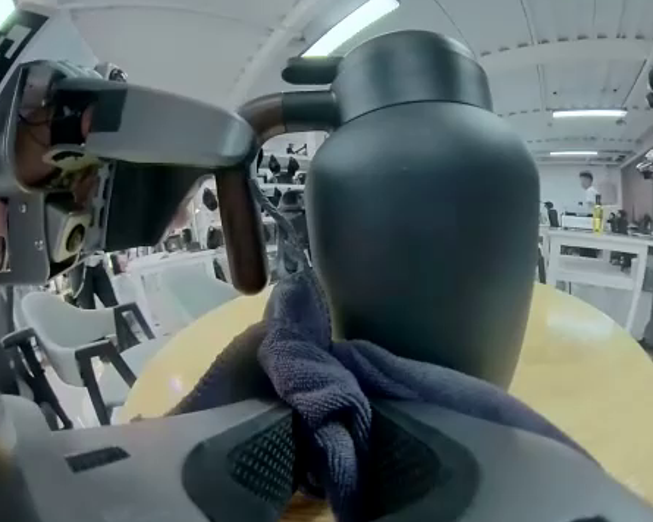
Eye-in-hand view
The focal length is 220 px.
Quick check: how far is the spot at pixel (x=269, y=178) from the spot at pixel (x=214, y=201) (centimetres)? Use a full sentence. A straight line from the spot at pixel (x=269, y=178) to the spot at pixel (x=214, y=201) would be 87.9 cm long.
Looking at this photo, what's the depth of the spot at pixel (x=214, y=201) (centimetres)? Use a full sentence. Looking through the camera, the spot at pixel (x=214, y=201) is about 235.6 cm away.
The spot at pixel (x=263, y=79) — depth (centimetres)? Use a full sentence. The spot at pixel (x=263, y=79) appears at a camera distance of 247.1 cm.
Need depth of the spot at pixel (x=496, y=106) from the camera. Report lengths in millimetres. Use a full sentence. In this image, the depth of the spot at pixel (x=496, y=106) is roughly 2892 mm.
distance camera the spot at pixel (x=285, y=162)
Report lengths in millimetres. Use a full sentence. From the lens, the spot at pixel (x=285, y=162) is about 2912 mm away.
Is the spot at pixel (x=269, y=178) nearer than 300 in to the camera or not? Yes
